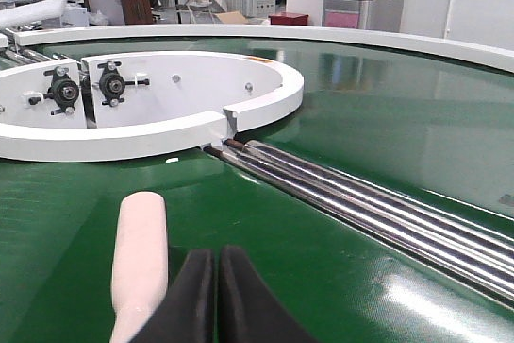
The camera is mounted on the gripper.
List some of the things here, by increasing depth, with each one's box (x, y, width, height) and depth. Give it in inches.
- metal rod: [211, 147, 303, 159]; 15.3 in
- black metal valve: [44, 67, 36, 48]; 40.1 in
- black metal valve: [98, 61, 52, 45]; 43.0 in

